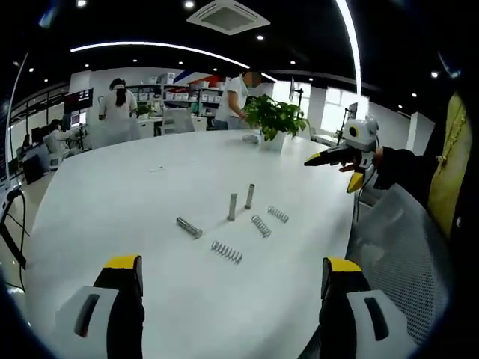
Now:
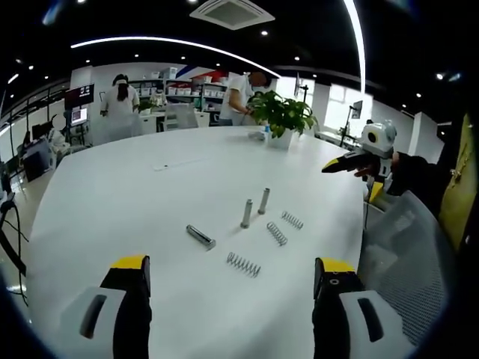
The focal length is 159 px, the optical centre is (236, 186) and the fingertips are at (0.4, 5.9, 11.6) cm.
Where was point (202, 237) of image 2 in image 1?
[190, 228]
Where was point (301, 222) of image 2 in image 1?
[287, 216]
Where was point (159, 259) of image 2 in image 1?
[150, 247]
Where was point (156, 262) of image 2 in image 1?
[148, 250]
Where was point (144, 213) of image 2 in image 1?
[138, 208]
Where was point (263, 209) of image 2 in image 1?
[249, 204]
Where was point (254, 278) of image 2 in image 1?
[236, 265]
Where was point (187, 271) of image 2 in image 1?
[174, 257]
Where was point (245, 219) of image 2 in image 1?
[230, 212]
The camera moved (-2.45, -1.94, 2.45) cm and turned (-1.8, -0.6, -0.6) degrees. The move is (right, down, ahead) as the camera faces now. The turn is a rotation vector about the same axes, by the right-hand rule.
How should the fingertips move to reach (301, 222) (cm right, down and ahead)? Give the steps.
Match in image 1: (287, 216)
Lens distortion: too large to triangulate
Depth ≈ 32.1 cm
Right of the camera ≈ 14.5 cm
Down from the camera ≈ 8.0 cm
From the fingertips = (right, down, depth) − fingertips = (14.5, 8.0, 32.1) − (0.4, 5.9, 11.6) = (14.1, 2.1, 20.5) cm
Between the fingers? no
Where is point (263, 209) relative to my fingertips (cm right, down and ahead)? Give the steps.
Match in image 1: (249, 204)
Lens distortion: small
Without the rotation = (249, 204) rotated by (1.8, 0.6, 0.6) degrees = (250, 199)
Parallax in x = 250 − 263 = -13 px
Pixels from centre = 250 − 236 = 14 px
Depth = (focal length × move right − pixels from centre × move ahead) / parallax = (159 × (-2.45) − 14 × 2.45) / (-13) = (-389.55 − 34.3) / (-13) = -423.85 / (-13) = 32.6 cm
Right of the camera ≈ 5.7 cm
Down from the camera ≈ 4.8 cm
From the fingertips = (right, down, depth) − fingertips = (5.7, 4.8, 32.6) − (0.4, 5.9, 11.6) = (5.3, -1.1, 21.0) cm
Between the fingers? no
